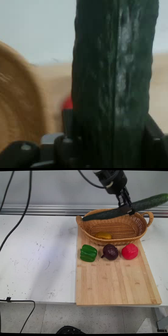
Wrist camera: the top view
[request] In terms of distance to the camera, which is greater: pixel (32, 10) or the cucumber at (117, 38)?
[reply] Comparing pixel (32, 10) with the cucumber at (117, 38), the object at greater depth is pixel (32, 10).
[request] In this picture, how far from the camera is pixel (148, 47)?
[reply] The camera sees pixel (148, 47) at a depth of 145 millimetres.
[request] Pixel (70, 136) is how far from the camera?
[reply] Relative to the camera, pixel (70, 136) sits at a depth of 143 millimetres.
[request] What's the depth of pixel (116, 145) in this frame?
[reply] Pixel (116, 145) lies at roughly 147 millimetres from the camera.
[request] What's the range from the camera to pixel (128, 6)?
[reply] The camera is separated from pixel (128, 6) by 136 millimetres.
[request] Camera distance of pixel (100, 148)?
[reply] Seen from the camera, pixel (100, 148) lies at a depth of 147 millimetres.
